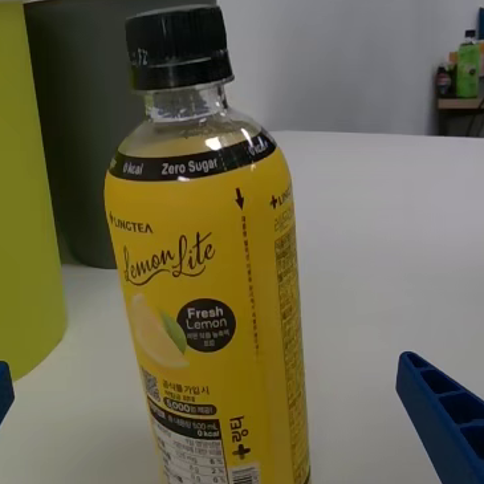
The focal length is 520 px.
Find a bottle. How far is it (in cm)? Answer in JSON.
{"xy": [200, 219], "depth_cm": 15.0}
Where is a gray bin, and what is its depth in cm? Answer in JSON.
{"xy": [85, 98], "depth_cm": 39.9}
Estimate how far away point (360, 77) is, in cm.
115.8
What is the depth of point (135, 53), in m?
0.152
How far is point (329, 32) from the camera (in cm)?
101.3
